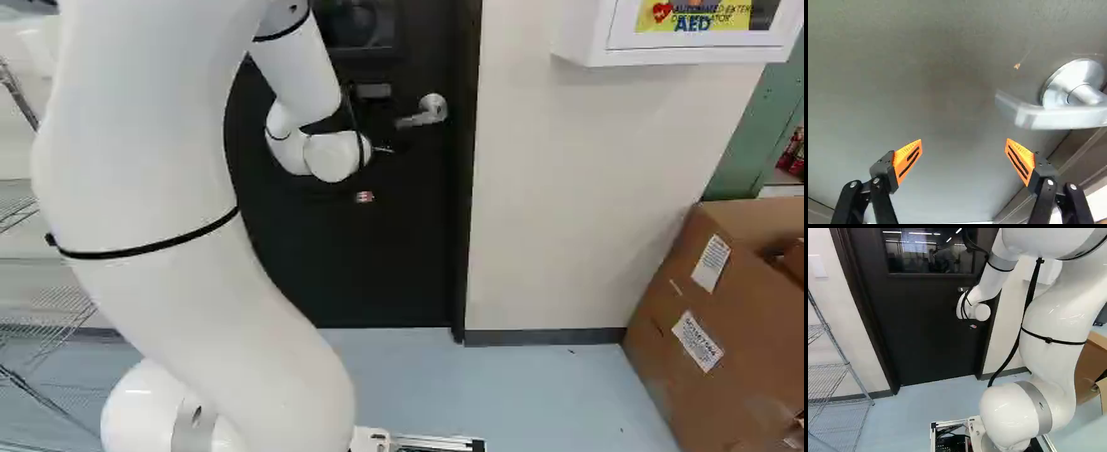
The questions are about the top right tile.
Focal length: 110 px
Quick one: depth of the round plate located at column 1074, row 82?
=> From where the picture was taken, the round plate located at column 1074, row 82 is about 14.8 cm away.
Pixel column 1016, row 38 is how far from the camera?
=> Pixel column 1016, row 38 lies at roughly 12.9 cm from the camera.
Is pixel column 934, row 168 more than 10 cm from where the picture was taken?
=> yes
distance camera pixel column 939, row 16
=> The depth of pixel column 939, row 16 is 11.6 cm.
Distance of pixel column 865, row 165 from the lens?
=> From the lens, pixel column 865, row 165 is about 28.7 cm away.
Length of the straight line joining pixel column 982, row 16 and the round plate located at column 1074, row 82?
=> Pixel column 982, row 16 and the round plate located at column 1074, row 82 sit about 14.9 cm from each other.
